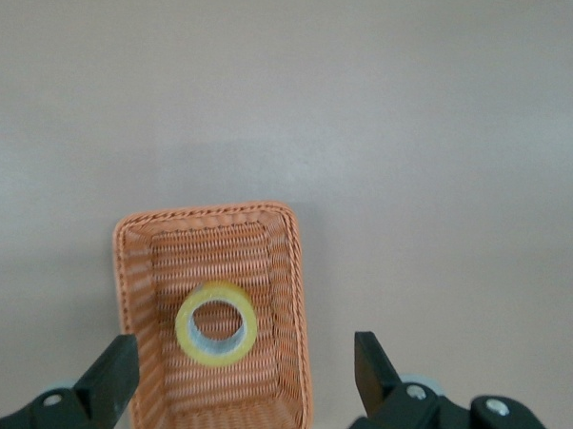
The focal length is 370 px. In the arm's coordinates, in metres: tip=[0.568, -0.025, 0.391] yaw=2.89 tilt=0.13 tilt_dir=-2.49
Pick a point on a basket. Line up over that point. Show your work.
Basket: pixel (169, 251)
Going straight down, the gripper lands at: (239, 242)
Gap right in the image ≈ -0.102 m
Gap up in the image ≈ -0.011 m
Image right, in the arm's axes = (cos(yaw), sin(yaw)) = (cos(2.89), sin(2.89)) = (-0.969, 0.249)
Image up, in the arm's axes = (-sin(yaw), cos(yaw)) = (-0.249, -0.969)
Move = gap right × image right + gap up × image up = -0.102 × (-0.969, 0.249) + (-0.011) × (-0.249, -0.969) = (0.102, -0.015) m
New position = tip + move = (0.568, -0.025) + (0.102, -0.015) = (0.670, -0.040) m
Length of the move = √(0.102² + (-0.015)²) = 0.103 m
Already lined up (within 0.02 m)? 0.103 ≥ 0.02, so no
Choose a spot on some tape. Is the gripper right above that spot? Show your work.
Tape: pixel (214, 353)
Going straight down, the gripper lands at: (239, 242)
Gap right in the image ≈ -0.038 m
Gap up in the image ≈ -0.153 m
Image right, in the arm's axes = (cos(yaw), sin(yaw)) = (cos(2.89), sin(2.89)) = (-0.969, 0.249)
Image up, in the arm's axes = (-sin(yaw), cos(yaw)) = (-0.249, -0.969)
Move = gap right × image right + gap up × image up = -0.038 × (-0.969, 0.249) + (-0.153) × (-0.249, -0.969) = (0.075, 0.139) m
New position = tip + move = (0.568, -0.025) + (0.075, 0.139) = (0.643, 0.114) m
Length of the move = √(0.075² + 0.139²) = 0.158 m
Lined up (within 0.02 m)? 0.158 ≥ 0.02, so no
